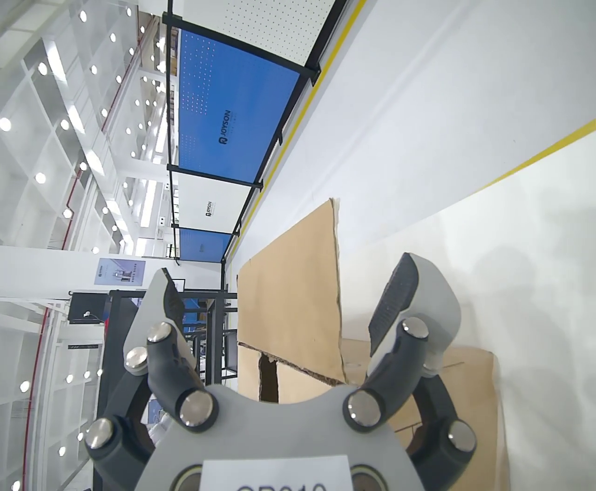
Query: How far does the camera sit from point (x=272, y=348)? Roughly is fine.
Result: roughly 23 centimetres
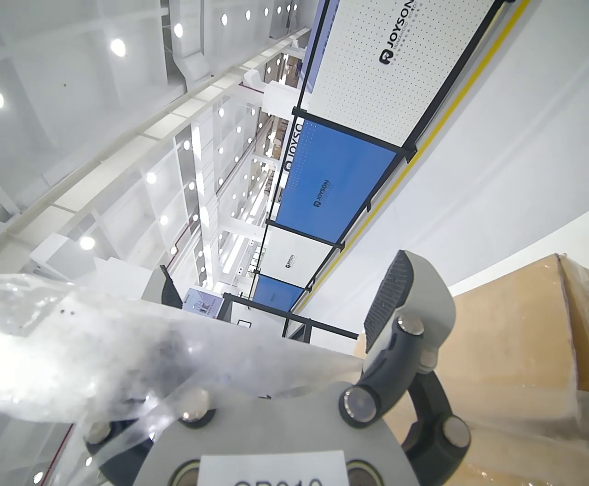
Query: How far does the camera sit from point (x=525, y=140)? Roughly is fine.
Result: roughly 96 centimetres
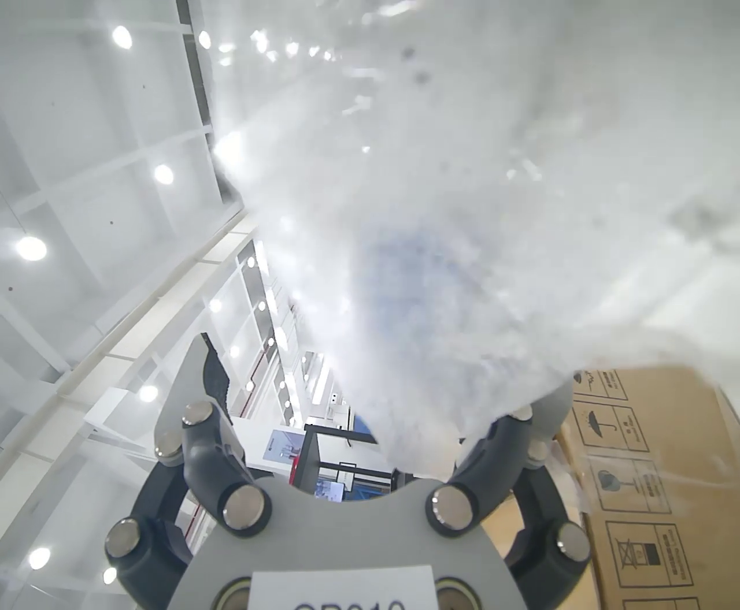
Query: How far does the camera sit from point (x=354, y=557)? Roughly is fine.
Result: roughly 5 centimetres
